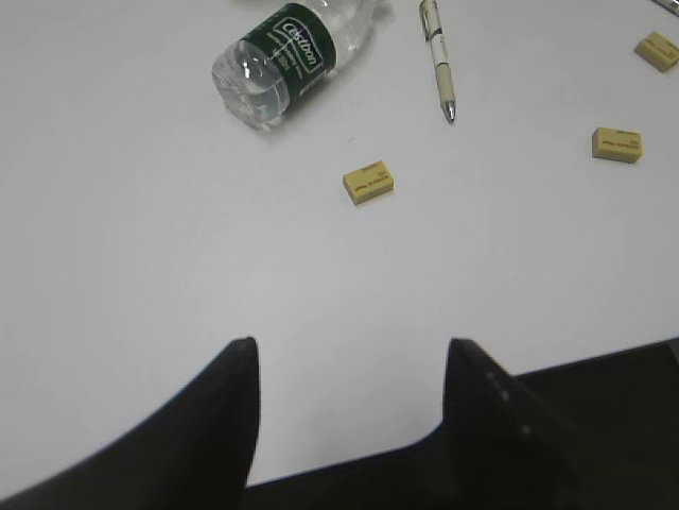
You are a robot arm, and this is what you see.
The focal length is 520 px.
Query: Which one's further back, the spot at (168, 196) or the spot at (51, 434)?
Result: spot at (168, 196)
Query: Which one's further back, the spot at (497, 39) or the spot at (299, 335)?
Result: spot at (497, 39)
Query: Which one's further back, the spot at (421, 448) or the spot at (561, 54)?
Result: spot at (561, 54)
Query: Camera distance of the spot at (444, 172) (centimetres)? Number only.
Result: 39.2
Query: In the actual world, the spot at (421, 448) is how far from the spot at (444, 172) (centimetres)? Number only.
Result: 19.4
